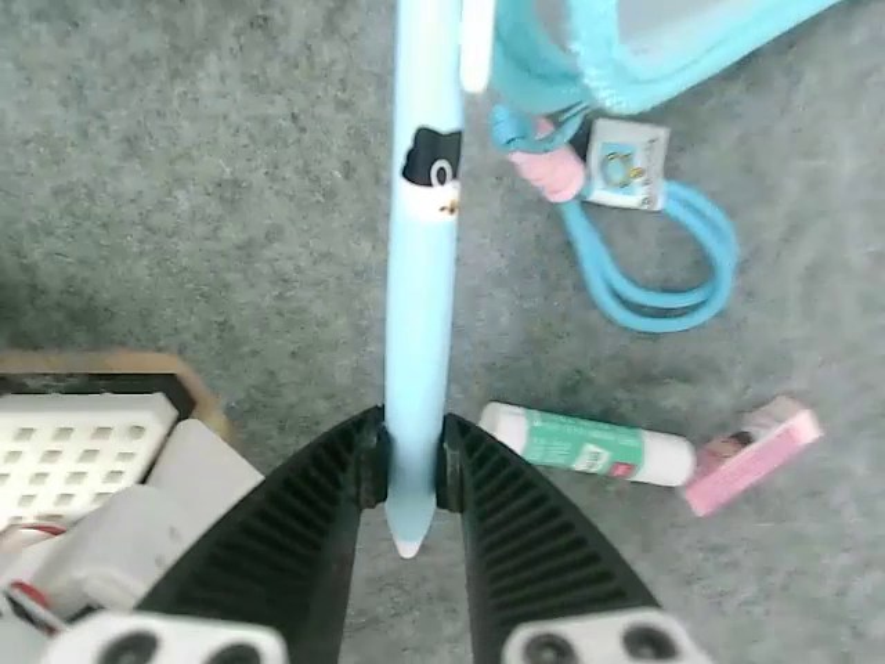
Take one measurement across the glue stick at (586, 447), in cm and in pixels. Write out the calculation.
True span ≈ 1.8 cm
Opposite edges: (582, 471), (591, 420)
Span in the image = sqrt((591 - 582)^2 + (471 - 420)^2) = 52 px
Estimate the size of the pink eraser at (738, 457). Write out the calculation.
True span ≈ 6.1 cm
Opposite edges: (684, 496), (808, 409)
Span in the image = sqrt((808 - 684)^2 + (496 - 409)^2) = 151 px
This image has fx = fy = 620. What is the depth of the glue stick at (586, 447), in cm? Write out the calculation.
Depth = focal length * true span / span in the image = 620 * 1.8 / 52 = 21.5 cm
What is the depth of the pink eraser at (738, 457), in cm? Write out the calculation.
Depth = focal length * true span / span in the image = 620 * 6.1 / 151 = 25.0 cm
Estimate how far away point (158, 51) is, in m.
0.178
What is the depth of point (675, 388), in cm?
24.5
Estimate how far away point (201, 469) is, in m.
0.188
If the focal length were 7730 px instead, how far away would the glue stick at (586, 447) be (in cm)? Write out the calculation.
Depth = focal length * true span / span in the image = 7730 * 1.8 / 52 = 267.6 cm
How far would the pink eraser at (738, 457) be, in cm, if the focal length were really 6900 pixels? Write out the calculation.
Depth = focal length * true span / span in the image = 6900 * 6.1 / 151 = 278.7 cm
